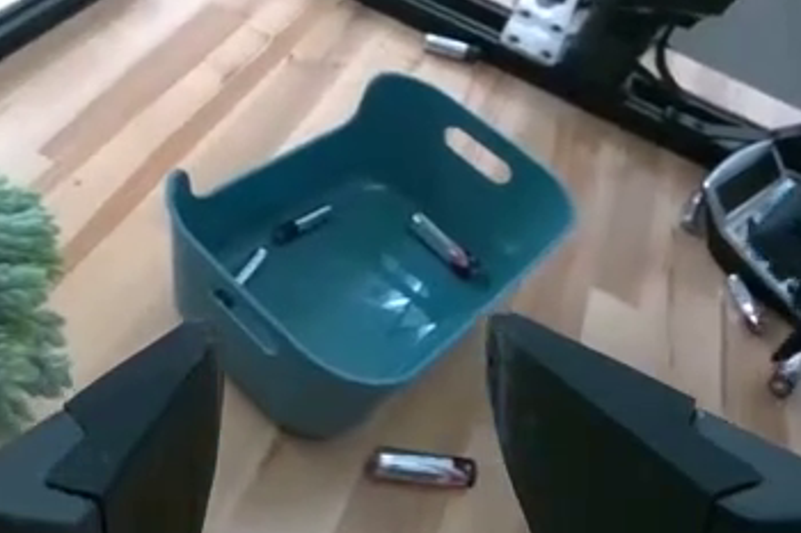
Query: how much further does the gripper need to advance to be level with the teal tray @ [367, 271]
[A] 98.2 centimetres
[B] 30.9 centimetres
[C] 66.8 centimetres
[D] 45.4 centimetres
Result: B
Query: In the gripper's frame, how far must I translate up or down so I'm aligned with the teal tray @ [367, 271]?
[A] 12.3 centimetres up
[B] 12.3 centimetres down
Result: B
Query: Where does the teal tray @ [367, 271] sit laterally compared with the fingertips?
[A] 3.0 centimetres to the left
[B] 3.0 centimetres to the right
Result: B
